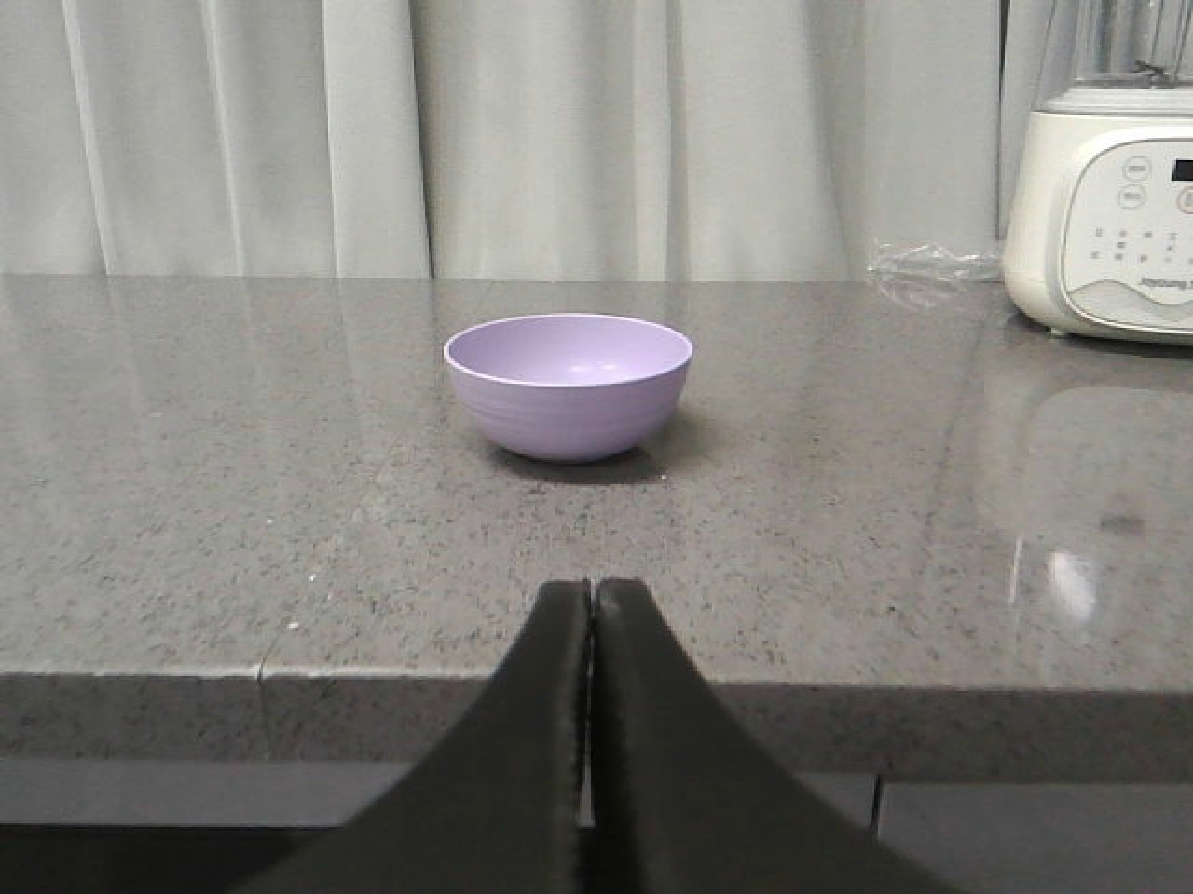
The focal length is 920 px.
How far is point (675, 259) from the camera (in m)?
0.926
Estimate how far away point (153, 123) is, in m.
0.890
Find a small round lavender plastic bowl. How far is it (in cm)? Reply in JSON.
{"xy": [556, 386], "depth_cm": 43.6}
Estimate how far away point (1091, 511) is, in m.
0.441
